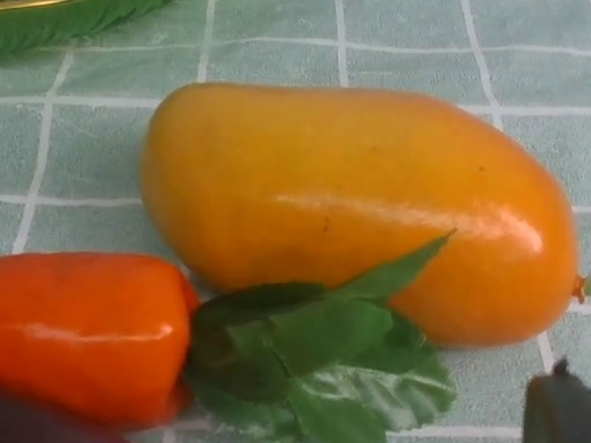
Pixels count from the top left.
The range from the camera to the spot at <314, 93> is 28.1cm.
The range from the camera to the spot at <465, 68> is 36.9cm.
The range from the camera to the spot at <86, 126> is 33.7cm.
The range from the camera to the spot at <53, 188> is 31.6cm.
